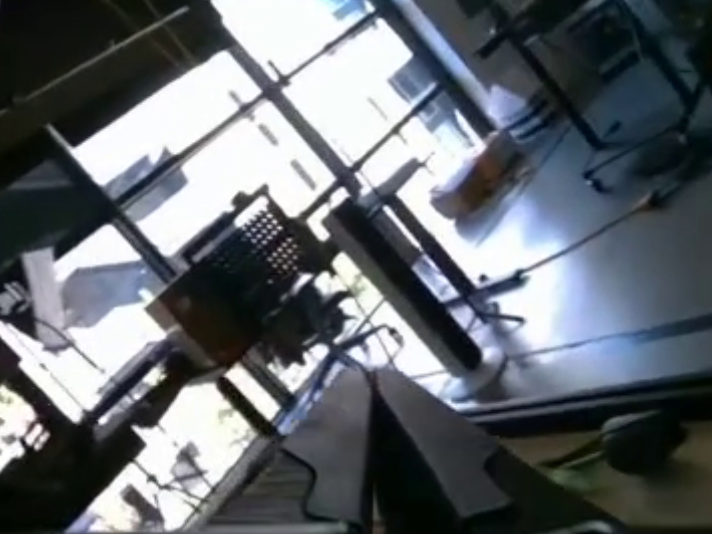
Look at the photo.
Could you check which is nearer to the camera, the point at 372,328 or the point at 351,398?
The point at 351,398.
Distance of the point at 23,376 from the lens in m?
1.20 m.
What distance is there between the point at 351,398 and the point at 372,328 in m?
3.85 m.
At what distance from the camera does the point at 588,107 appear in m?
4.49 m.
